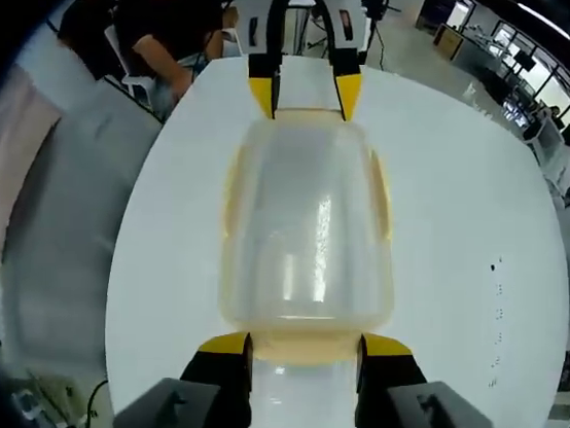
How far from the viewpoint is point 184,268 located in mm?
232

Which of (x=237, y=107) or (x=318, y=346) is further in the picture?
(x=237, y=107)

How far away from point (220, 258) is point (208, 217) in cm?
5.5

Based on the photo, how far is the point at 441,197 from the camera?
277 millimetres

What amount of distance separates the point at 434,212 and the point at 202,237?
1.056ft

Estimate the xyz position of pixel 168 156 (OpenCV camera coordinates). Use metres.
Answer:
(-0.186, -0.092, 0.301)

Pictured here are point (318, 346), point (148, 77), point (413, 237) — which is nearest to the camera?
point (318, 346)

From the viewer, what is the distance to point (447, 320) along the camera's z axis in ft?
0.658

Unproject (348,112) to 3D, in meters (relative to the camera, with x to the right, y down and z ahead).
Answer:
(0.053, -0.090, 0.169)

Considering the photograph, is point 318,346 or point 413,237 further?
point 413,237

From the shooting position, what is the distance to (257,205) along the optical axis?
0.198 m

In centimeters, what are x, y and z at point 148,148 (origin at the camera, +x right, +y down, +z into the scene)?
(-25.0, -12.3, 32.8)

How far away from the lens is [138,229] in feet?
0.821

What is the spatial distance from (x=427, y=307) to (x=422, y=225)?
0.112m

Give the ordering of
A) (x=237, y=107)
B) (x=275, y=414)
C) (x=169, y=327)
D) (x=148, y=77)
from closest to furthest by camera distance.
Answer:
(x=275, y=414)
(x=169, y=327)
(x=237, y=107)
(x=148, y=77)

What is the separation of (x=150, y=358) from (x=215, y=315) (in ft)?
0.372

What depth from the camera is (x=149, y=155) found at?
0.304 m

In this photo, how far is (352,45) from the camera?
12.2 centimetres

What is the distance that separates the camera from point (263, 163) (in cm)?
20.5

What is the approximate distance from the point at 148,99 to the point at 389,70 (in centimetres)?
224.1

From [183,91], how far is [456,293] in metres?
0.938

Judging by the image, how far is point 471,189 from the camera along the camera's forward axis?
0.288m

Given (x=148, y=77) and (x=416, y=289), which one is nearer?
(x=416, y=289)
